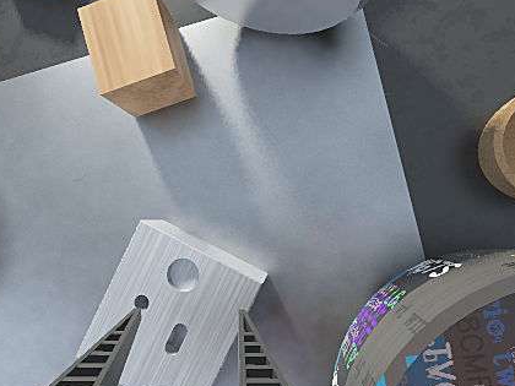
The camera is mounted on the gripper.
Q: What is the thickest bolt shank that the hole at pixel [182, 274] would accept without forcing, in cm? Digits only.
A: 1.4
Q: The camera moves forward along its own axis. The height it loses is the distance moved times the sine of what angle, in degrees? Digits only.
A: 83
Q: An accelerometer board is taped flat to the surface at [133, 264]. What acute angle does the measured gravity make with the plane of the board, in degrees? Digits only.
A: 90
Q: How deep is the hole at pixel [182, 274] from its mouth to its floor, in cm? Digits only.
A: 0.5
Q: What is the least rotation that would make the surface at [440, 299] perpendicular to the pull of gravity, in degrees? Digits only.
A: 90
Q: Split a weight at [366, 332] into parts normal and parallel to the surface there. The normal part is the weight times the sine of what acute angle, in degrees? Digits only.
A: 2
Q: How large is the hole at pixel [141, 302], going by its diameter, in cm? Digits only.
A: 0.7
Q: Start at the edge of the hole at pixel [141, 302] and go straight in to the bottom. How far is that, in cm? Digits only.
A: 1.0
